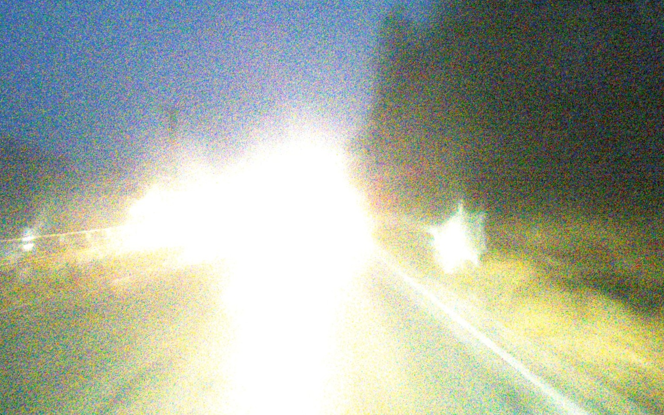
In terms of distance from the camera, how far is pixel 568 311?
28.4ft

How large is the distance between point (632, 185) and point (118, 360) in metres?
13.8

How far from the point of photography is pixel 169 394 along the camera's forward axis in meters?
6.29

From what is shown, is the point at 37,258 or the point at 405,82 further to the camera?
the point at 405,82

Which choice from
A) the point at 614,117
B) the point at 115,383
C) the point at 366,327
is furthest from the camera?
the point at 614,117

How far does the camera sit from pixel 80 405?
19.4 feet

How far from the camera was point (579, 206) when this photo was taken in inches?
828

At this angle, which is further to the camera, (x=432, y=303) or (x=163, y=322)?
(x=432, y=303)

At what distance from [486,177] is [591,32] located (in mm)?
8664

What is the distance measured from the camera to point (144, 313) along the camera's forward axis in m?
10.9

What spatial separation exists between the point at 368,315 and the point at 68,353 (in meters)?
4.09

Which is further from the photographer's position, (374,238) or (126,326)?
(374,238)

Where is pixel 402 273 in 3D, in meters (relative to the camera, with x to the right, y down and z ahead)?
(1.62, 1.45, 17.30)

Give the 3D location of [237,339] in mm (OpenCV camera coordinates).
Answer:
(-1091, 1451, 8772)

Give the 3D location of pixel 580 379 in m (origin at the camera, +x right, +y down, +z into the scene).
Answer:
(2.20, 1.45, 6.67)

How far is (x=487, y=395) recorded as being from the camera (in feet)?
20.4

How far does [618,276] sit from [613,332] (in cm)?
638

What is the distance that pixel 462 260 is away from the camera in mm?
16411

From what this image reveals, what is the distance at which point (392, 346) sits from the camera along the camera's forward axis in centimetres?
818

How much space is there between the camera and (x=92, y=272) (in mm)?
18505

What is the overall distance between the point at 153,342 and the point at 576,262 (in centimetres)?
1046

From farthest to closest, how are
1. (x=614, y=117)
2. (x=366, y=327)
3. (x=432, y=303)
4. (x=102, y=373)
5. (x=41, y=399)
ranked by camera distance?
(x=614, y=117) > (x=432, y=303) > (x=366, y=327) > (x=102, y=373) > (x=41, y=399)

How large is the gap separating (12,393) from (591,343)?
200 inches
